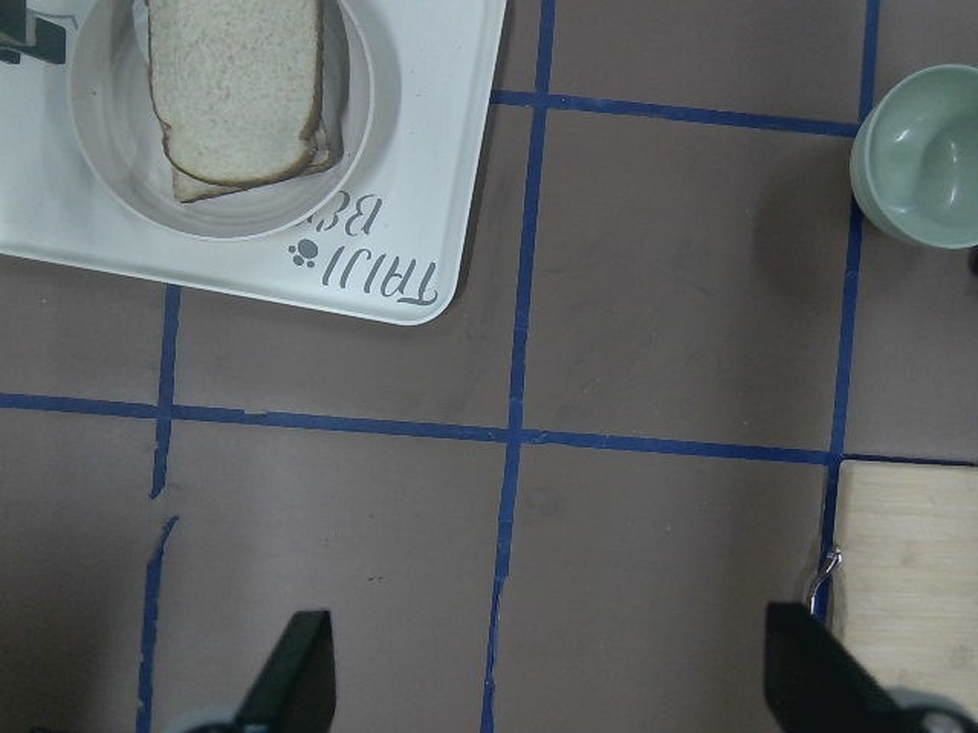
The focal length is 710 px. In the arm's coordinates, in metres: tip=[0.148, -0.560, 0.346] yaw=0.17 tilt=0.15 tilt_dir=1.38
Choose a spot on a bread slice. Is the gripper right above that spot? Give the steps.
Bread slice: pixel (236, 64)
Going straight down, the gripper lands at: (486, 463)
Error right in the image ≈ -0.154 m
Error up in the image ≈ 0.260 m
Image right, in the arm's axes = (cos(yaw), sin(yaw)) = (cos(0.17), sin(0.17)) = (0.986, 0.169)
Image up, in the arm's axes = (-sin(yaw), cos(yaw)) = (-0.169, 0.986)
Move = error right * image right + error up * image up = -0.154 * (0.986, 0.169) + 0.260 * (-0.169, 0.986) = (-0.196, 0.230) m
Goal = tip + move = (0.148, -0.560) + (-0.196, 0.230) = (-0.048, -0.330) m
Length of the move = sqrt((-0.196)^2 + 0.230^2) = 0.302 m
Lined up (within 0.02 m)? 0.302 >= 0.02, so no
